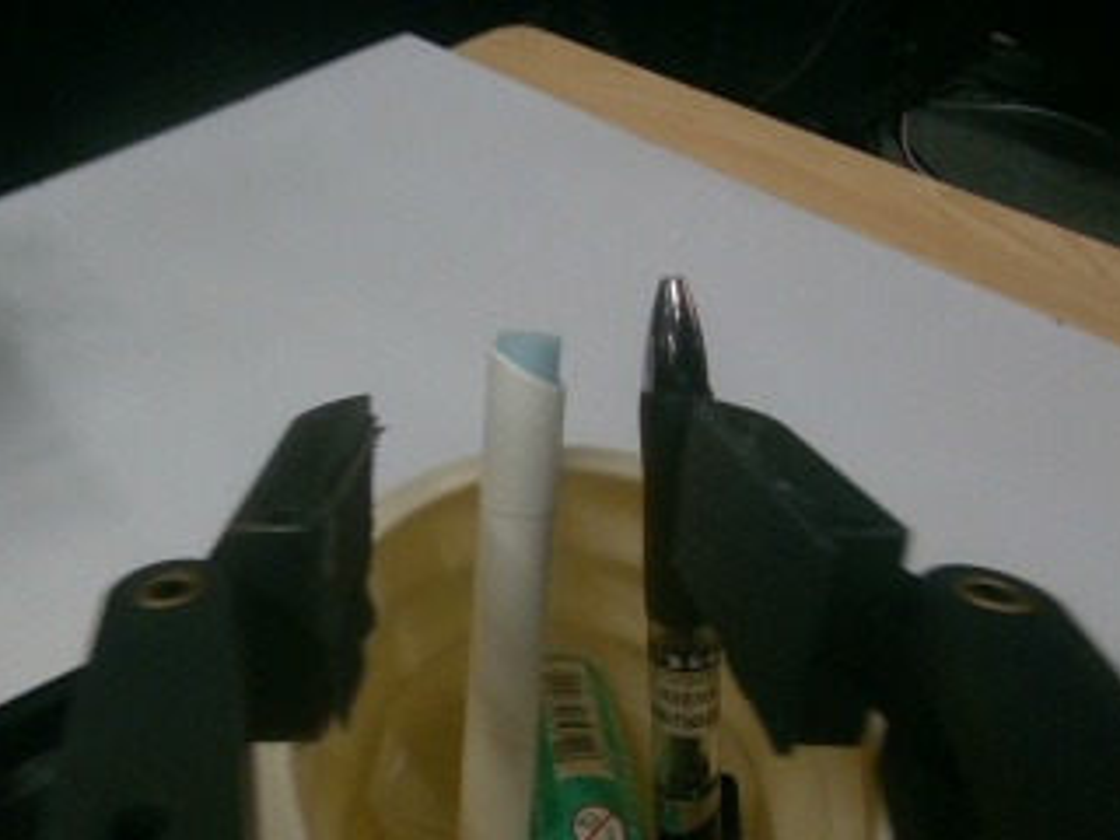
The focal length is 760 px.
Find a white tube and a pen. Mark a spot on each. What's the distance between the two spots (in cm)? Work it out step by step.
White tube: at (523, 390), depth ~ 11.6 cm
Pen: at (684, 652), depth ~ 10.8 cm
Gap in the image plane ~ 4.4 cm
Depth gap = 11.6 - 10.8 = 0.8 cm
Distance = sqrt(gap in the image plane**2 + depth gap**2) = sqrt(4.4**2 + 0.8**2) = 4.5 cm
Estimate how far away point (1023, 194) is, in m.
1.368
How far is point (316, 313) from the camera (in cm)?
31.5
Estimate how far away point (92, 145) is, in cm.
66.8
